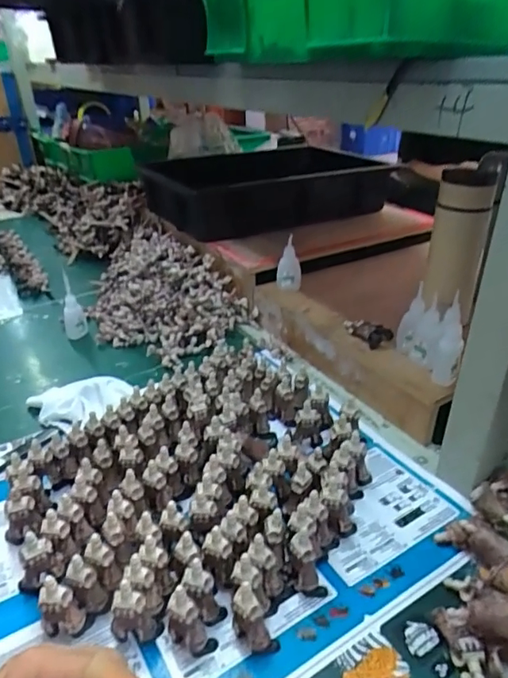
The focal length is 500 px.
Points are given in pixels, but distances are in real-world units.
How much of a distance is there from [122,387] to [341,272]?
0.415 metres

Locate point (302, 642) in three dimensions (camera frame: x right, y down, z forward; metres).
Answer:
(0.035, 0.221, 0.362)

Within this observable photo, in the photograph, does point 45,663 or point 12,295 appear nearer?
point 45,663

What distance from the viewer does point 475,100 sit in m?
0.402

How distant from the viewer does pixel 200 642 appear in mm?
347

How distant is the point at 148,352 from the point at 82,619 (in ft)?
1.267

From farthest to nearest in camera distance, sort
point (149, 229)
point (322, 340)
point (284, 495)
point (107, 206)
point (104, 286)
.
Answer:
point (107, 206) → point (149, 229) → point (104, 286) → point (322, 340) → point (284, 495)

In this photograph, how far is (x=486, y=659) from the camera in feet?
1.109

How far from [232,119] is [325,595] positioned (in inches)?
65.68

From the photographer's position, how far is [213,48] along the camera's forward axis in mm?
641

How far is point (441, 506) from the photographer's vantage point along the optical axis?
46.7 centimetres

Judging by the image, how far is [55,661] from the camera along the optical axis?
296 millimetres

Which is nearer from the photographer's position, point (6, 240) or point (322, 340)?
point (322, 340)

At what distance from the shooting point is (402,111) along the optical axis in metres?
0.464

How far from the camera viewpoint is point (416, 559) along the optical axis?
16.49 inches

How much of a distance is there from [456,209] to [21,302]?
0.732 meters

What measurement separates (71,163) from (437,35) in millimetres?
1253

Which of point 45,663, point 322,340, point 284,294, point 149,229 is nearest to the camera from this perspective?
point 45,663

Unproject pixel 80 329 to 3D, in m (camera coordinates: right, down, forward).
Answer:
(-0.268, -0.015, 0.768)

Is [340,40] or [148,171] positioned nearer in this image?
[340,40]

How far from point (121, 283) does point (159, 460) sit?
1.429ft

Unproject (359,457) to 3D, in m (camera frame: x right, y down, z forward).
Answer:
(0.101, 0.113, 0.473)

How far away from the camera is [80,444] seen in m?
0.496
